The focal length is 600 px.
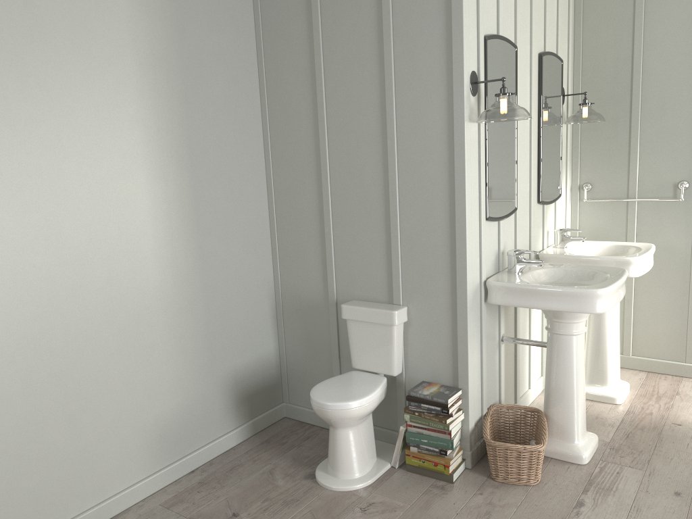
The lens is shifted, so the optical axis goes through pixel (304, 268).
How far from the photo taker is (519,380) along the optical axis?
133 inches

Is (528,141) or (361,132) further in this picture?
(528,141)

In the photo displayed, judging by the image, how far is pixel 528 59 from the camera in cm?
321

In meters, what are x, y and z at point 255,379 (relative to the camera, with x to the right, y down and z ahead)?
(-0.28, 0.63, 3.40)

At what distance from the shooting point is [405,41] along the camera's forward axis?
8.89 ft

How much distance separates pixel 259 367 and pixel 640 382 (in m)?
2.42

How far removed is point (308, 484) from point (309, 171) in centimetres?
158

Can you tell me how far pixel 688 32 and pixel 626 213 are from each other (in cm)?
111

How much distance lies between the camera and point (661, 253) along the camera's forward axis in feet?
12.4

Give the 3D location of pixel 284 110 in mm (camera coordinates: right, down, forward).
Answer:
(-107, -849, 3204)

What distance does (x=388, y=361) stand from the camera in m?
2.95

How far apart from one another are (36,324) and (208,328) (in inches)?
36.3

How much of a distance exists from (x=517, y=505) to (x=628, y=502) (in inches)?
18.3

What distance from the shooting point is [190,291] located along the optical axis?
2.97 m

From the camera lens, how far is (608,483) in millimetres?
2699

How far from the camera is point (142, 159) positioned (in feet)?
8.87

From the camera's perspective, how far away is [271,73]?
3213mm

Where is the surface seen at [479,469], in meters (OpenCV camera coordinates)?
(0.85, 0.97, 2.89)

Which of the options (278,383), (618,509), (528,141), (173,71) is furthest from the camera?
(278,383)

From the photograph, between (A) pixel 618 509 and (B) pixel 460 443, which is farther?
(B) pixel 460 443

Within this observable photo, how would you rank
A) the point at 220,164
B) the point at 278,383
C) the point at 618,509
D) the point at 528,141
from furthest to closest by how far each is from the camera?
1. the point at 278,383
2. the point at 528,141
3. the point at 220,164
4. the point at 618,509

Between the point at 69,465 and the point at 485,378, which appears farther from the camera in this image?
the point at 485,378

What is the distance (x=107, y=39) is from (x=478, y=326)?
211 cm
